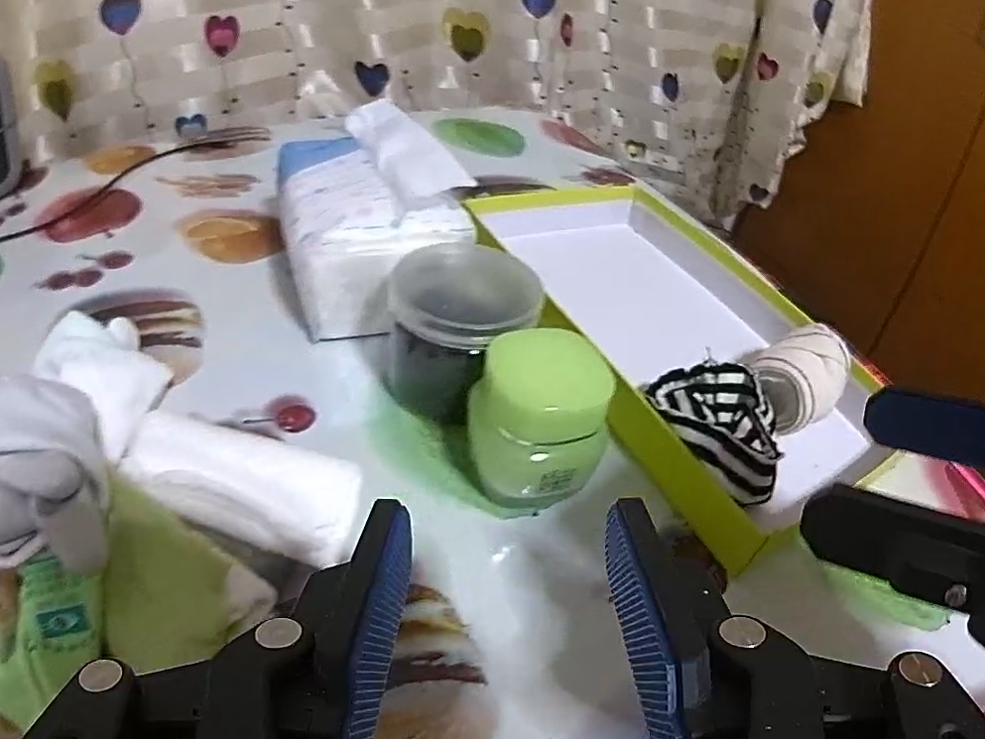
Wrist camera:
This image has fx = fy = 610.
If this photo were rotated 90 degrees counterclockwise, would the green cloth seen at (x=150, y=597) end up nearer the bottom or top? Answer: Bottom
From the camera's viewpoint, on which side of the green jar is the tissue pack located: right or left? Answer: Left
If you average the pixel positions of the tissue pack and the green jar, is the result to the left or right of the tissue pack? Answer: Right
